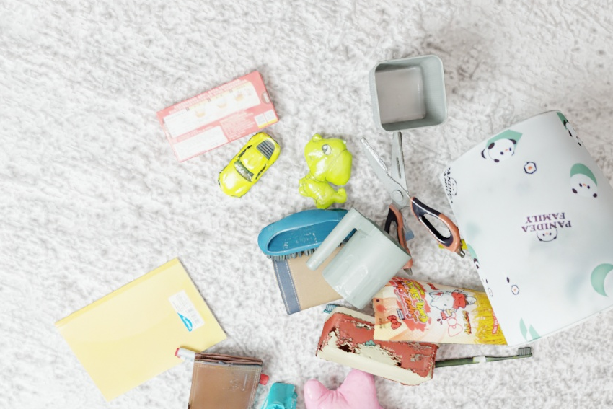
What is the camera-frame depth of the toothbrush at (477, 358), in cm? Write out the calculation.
Opposite edges: (435, 363), (532, 351)
True span across the view ~ 15.4 cm
Span in the image = sqrt((532 - 435)**2 + (363 - 351)**2) = 98 px
Focal length ~ 660 px
Distance from the camera = focal length * true span / span in the image = 660 * 15.4 / 98 = 103.7 cm
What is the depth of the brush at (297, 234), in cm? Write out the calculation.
Opposite edges: (258, 235), (347, 211)
True span across the view ~ 13.1 cm
Span in the image = sqrt((347 - 258)**2 + (235 - 211)**2) = 92 px
Distance from the camera = focal length * true span / span in the image = 660 * 13.1 / 92 = 94.0 cm
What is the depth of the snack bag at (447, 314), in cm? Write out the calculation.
Opposite edges: (372, 308), (493, 313)
True span across the view ~ 17.7 cm
Span in the image = sqrt((493 - 372)**2 + (313 - 308)**2) = 121 px
Distance from the camera = focal length * true span / span in the image = 660 * 17.7 / 121 = 96.5 cm
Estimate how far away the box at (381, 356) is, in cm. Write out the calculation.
Opposite edges: (322, 329), (435, 364)
True span across the view ~ 17.4 cm
Span in the image = sqrt((435 - 322)**2 + (364 - 329)**2) = 118 px
Distance from the camera = focal length * true span / span in the image = 660 * 17.4 / 118 = 97.3 cm
